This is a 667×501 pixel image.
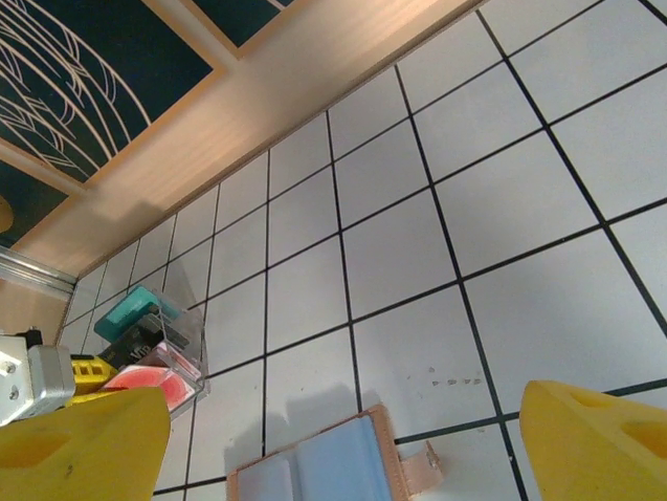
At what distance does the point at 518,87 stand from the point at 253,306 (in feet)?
1.079

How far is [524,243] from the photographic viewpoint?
0.293m

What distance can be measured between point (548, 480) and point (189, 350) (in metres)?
0.411

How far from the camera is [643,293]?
236mm

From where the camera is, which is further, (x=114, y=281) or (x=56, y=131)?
(x=114, y=281)

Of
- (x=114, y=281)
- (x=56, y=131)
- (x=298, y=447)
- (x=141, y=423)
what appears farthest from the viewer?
(x=114, y=281)

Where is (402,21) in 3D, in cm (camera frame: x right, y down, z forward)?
(8.1, -26.8, 48.4)

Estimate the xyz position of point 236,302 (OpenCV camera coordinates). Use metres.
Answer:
(-0.109, 0.058, 0.462)

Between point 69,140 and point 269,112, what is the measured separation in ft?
0.957

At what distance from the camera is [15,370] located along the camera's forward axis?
28.4 centimetres

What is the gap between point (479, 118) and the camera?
370 mm

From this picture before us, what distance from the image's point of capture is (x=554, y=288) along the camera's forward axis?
0.875 feet

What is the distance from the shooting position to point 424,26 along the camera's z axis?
489mm

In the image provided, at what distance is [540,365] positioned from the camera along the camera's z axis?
0.825 ft

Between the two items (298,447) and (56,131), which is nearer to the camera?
(298,447)

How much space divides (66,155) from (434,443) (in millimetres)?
632

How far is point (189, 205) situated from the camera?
2.117ft

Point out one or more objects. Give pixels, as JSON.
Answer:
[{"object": "clear box", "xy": [181, 345]}]
